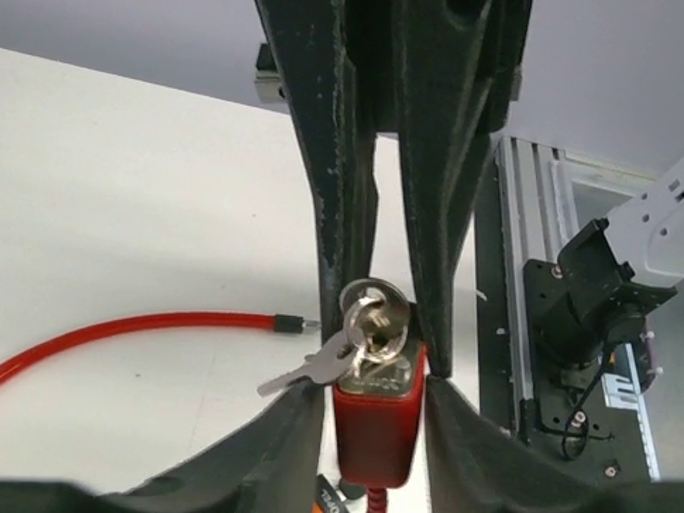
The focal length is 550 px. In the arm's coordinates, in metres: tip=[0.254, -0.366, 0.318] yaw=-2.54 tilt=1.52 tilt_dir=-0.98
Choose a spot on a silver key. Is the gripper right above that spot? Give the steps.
Silver key: at (332, 361)
Where the gripper would land: (370, 380)
Offset right in the image ≈ -0.015 m
Offset up in the image ≈ -0.014 m (as if seen from straight overhead; perspective puts the point's pixel above the landing spot)
Image right, in the arm's axes = (cos(yaw), sin(yaw)) = (cos(-2.54), sin(-2.54)) = (-0.824, -0.566)
Image up, in the arm's axes = (-sin(yaw), cos(yaw)) = (0.566, -0.824)
Move = offset right * image right + offset up * image up = -0.015 * (-0.824, -0.566) + (-0.014) * (0.566, -0.824) = (0.004, 0.020) m
New position = tip + move = (0.254, -0.366) + (0.004, 0.020) = (0.258, -0.346) m
Length of the move = sqrt(0.004^2 + 0.020^2) = 0.02040 m
Lined up (within 0.02 m)? 0.02040 >= 0.02, so no
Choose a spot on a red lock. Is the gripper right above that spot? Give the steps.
Red lock: at (378, 402)
Where the gripper would land: (370, 380)
Offset right in the image ≈ -0.004 m
Offset up in the image ≈ -0.022 m
Image right, in the arm's axes = (cos(yaw), sin(yaw)) = (cos(-2.54), sin(-2.54)) = (-0.824, -0.566)
Image up, in the arm's axes = (-sin(yaw), cos(yaw)) = (0.566, -0.824)
Move = offset right * image right + offset up * image up = -0.004 * (-0.824, -0.566) + (-0.022) * (0.566, -0.824) = (-0.009, 0.020) m
New position = tip + move = (0.254, -0.366) + (-0.009, 0.020) = (0.245, -0.346) m
Length of the move = sqrt((-0.009)^2 + 0.020^2) = 0.022 m
Lined up (within 0.02 m)? 0.022 >= 0.02, so no
